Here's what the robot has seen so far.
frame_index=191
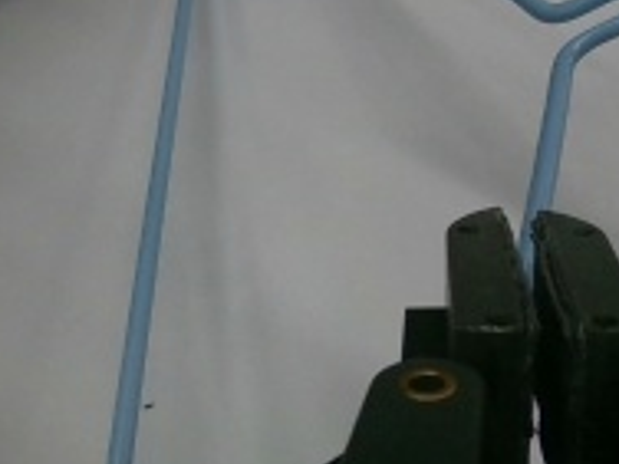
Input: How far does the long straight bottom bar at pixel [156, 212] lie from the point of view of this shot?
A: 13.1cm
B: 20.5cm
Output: B
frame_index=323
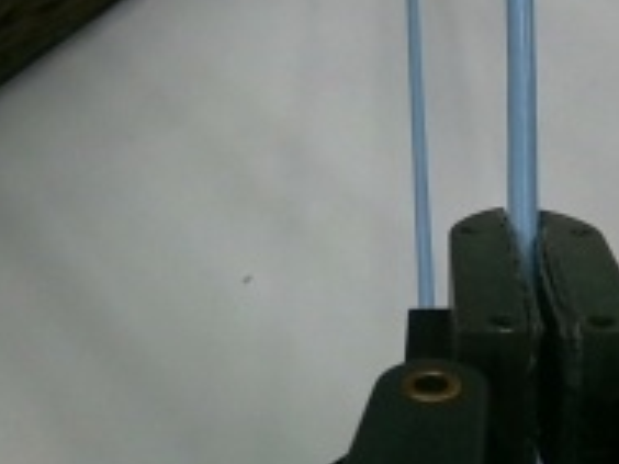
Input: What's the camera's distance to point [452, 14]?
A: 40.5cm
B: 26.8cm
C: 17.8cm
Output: B
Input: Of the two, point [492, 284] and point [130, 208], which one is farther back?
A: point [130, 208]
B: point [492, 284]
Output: A
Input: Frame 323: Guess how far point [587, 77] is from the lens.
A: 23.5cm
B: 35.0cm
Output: A
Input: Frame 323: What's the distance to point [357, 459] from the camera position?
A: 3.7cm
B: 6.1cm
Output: B
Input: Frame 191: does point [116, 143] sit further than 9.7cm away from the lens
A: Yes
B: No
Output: A
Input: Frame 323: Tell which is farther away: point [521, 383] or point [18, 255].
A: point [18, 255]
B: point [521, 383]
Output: A
